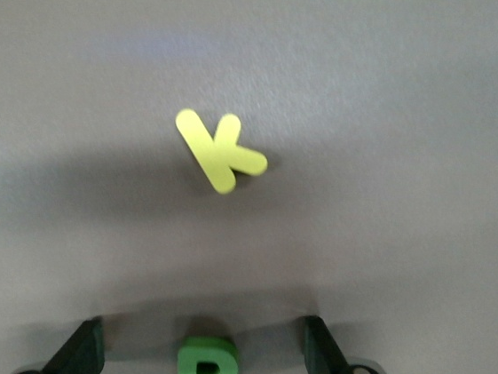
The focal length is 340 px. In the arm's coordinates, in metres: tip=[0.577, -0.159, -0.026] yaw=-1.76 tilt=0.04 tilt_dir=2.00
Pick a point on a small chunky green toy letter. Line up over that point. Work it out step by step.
Small chunky green toy letter: pixel (208, 366)
Going straight down, the gripper lands at: (203, 324)
Error right in the picture ≈ 0.003 m
Error up in the picture ≈ -0.007 m
Picture right, in the arm's axes = (cos(yaw), sin(yaw)) = (cos(-1.76), sin(-1.76)) = (-0.188, -0.982)
Picture up, in the arm's axes = (-sin(yaw), cos(yaw)) = (0.982, -0.188)
Move = error right · picture right + error up · picture up = 0.003 · (-0.188, -0.982) + (-0.007) · (0.982, -0.188) = (-0.007, -0.002) m
Target = tip + move = (0.577, -0.159) + (-0.007, -0.002) = (0.570, -0.161) m
Length of the move = √((-0.007)² + (-0.002)²) = 0.007 m
Lined up before the move (within 0.02 m)? 0.007 < 0.02, so yes
